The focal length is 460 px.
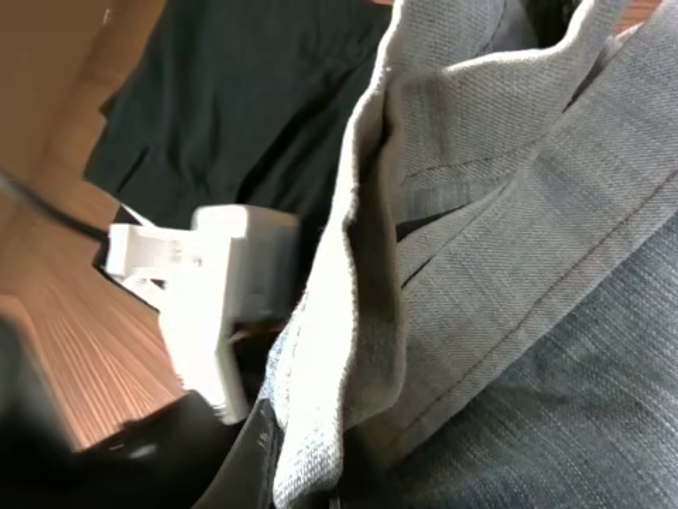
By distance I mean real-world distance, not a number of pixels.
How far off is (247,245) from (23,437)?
3.39 inches

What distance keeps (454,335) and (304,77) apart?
19.2 cm

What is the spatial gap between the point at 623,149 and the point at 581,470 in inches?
5.65

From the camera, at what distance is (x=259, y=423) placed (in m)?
0.08

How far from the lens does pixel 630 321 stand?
0.694ft

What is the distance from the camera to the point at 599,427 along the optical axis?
20.9 cm

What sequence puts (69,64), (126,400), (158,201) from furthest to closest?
(69,64)
(126,400)
(158,201)

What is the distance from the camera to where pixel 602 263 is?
0.714 feet

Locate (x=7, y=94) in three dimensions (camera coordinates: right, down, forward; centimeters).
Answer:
(-41.3, -20.0, 53.9)

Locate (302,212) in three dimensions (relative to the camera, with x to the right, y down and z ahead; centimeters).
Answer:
(-2.3, -2.7, 29.4)

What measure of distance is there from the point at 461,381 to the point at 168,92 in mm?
324

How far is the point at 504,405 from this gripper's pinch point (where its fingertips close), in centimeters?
15.8

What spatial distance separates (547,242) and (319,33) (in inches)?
7.78

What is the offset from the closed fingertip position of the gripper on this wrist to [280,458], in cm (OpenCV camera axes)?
(-0.2, -0.3, -2.4)

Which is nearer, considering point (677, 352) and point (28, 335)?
point (677, 352)

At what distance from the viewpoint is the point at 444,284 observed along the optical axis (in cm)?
22.2

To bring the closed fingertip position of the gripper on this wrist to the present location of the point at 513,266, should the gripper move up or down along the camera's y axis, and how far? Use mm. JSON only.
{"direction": "up", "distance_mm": 29}

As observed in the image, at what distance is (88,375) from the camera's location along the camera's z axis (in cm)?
42.1

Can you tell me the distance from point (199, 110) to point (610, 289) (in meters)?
0.30

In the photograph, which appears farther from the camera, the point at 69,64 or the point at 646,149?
the point at 69,64

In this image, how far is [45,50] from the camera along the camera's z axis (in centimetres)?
55.3

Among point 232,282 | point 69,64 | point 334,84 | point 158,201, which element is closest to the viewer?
point 232,282

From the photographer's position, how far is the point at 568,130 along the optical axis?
21.8 centimetres

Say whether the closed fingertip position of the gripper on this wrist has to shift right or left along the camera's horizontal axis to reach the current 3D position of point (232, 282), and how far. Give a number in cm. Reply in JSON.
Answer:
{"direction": "left", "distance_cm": 3.1}

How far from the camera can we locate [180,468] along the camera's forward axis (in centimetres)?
15.4

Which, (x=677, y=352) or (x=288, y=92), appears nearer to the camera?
(x=677, y=352)

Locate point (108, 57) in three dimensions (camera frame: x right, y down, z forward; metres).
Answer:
(-0.293, -0.250, 0.558)
